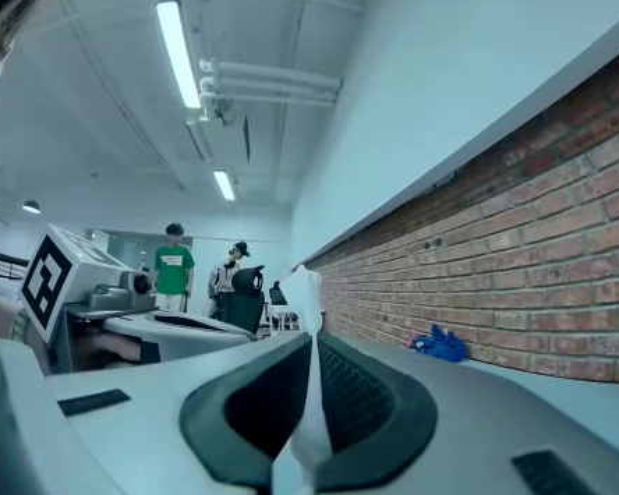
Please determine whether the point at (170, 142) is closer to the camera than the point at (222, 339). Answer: no
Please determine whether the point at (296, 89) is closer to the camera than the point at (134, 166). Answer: yes
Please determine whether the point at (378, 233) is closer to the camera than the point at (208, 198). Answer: yes
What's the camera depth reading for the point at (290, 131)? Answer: roughly 9 ft
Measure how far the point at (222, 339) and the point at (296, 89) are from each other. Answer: roughly 7 ft
